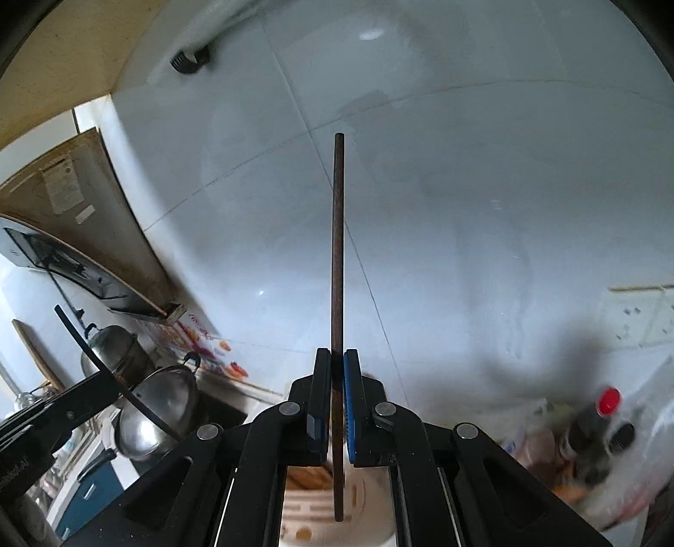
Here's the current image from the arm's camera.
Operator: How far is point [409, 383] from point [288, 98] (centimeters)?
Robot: About 33.0 centimeters, straight-line.
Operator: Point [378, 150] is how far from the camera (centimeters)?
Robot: Depth: 16.7 centimeters.
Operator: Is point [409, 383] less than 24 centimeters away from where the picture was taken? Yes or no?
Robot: No.
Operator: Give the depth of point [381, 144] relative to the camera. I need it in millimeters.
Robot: I'd estimate 163 millimeters.
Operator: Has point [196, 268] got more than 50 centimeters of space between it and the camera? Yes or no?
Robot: No.
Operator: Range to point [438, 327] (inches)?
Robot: 9.2 inches from the camera.
